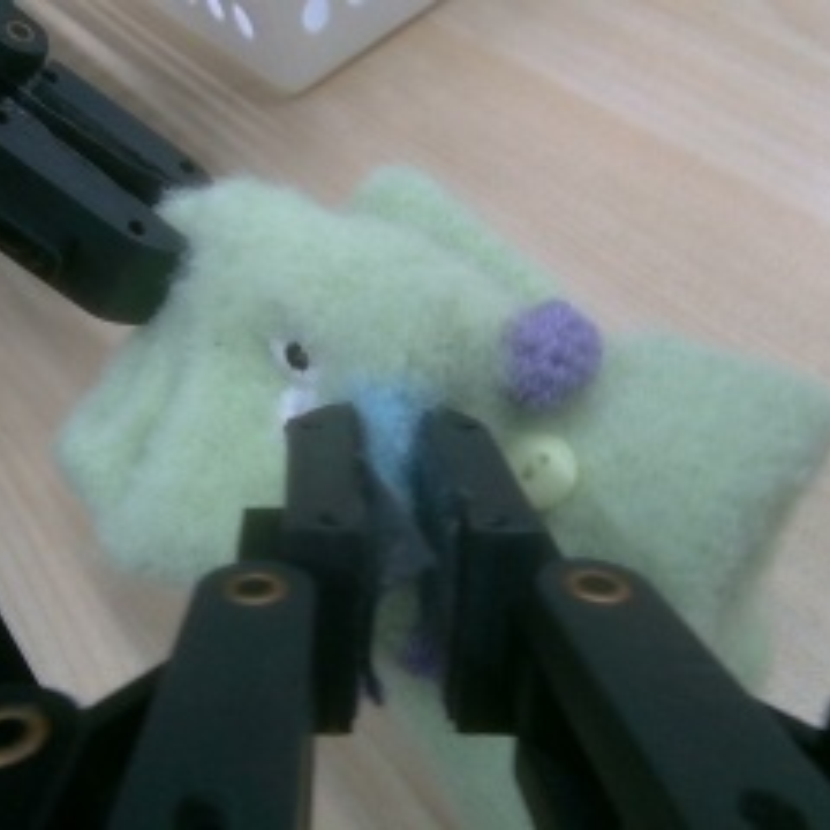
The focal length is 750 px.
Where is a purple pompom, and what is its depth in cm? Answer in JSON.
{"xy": [551, 354], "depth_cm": 10.1}
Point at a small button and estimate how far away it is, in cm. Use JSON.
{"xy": [548, 465], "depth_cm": 9.9}
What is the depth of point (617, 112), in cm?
19.3
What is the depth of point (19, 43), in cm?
13.6
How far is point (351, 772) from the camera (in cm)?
13.0
